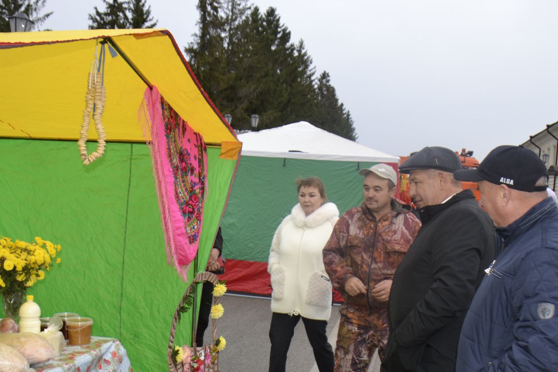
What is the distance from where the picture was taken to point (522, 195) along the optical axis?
7.08 feet

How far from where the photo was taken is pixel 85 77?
9.96 feet

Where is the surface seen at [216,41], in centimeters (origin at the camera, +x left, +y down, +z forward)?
(402, -921, 3562)

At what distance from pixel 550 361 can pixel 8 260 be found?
266cm

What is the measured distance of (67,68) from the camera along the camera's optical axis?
9.54ft

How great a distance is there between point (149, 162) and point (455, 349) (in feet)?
8.42

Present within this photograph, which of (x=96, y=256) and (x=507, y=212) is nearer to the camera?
(x=507, y=212)

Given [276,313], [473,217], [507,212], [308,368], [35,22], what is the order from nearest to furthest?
[507,212]
[473,217]
[276,313]
[308,368]
[35,22]

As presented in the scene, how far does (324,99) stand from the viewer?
224ft

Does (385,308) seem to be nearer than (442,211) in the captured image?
No

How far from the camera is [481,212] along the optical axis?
2.69m

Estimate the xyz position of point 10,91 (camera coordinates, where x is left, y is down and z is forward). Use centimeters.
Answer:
(163, -57, 327)

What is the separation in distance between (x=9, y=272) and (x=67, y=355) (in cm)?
63

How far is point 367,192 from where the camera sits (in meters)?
3.60

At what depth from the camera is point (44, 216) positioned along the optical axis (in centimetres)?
440

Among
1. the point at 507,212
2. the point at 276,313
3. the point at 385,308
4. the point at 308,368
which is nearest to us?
the point at 507,212

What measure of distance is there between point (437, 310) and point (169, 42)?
6.04 feet

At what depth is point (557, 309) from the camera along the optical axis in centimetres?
193

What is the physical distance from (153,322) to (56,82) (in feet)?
6.39

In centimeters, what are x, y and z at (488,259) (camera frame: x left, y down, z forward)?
(-99, 35, 268)

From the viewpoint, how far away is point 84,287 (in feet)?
14.2

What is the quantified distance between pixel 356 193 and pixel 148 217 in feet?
16.9

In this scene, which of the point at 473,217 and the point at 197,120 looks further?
the point at 197,120
